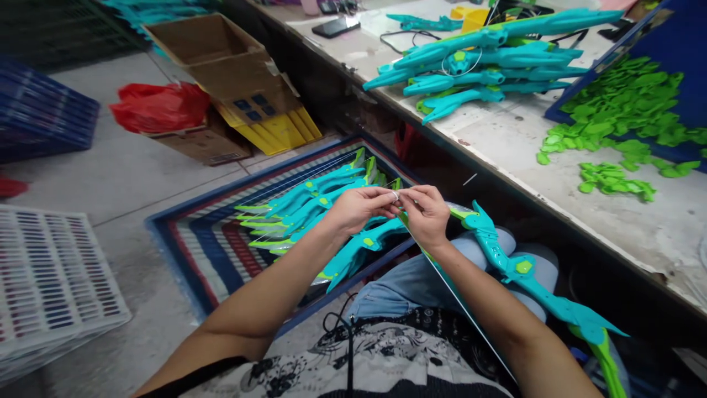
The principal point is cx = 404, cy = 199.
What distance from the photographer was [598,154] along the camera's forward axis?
0.42 meters

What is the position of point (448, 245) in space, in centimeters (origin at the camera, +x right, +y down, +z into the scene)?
(6.5, 9.1, 26.1)

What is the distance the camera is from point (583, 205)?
0.36 meters

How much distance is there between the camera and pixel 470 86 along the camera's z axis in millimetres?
460

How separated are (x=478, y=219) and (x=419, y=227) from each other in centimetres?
23.8

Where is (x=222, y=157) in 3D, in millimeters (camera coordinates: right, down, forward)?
(-1055, -323, 1016)

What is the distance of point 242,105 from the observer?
29.59 inches

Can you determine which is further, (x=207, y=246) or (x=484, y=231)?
(x=207, y=246)

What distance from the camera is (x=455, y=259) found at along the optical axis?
0.25 m

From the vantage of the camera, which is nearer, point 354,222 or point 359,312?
point 354,222

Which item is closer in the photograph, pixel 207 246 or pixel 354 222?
pixel 354 222

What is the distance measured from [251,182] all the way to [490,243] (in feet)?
2.73

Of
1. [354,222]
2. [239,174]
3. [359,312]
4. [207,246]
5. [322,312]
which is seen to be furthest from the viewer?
[239,174]

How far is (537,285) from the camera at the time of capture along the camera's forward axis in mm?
363

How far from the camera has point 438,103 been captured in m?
0.40

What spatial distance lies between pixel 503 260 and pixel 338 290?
0.46 m

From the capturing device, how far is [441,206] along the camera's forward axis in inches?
9.57

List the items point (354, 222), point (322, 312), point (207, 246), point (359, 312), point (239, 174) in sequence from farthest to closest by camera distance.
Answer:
point (239, 174) → point (322, 312) → point (207, 246) → point (359, 312) → point (354, 222)

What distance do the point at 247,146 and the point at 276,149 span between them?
14.7cm

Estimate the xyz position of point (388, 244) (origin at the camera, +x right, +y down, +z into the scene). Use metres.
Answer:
(-0.070, 0.258, 0.767)

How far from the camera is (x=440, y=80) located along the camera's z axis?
1.277 feet

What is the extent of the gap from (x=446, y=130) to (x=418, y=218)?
0.31 m

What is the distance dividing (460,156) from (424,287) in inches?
15.52
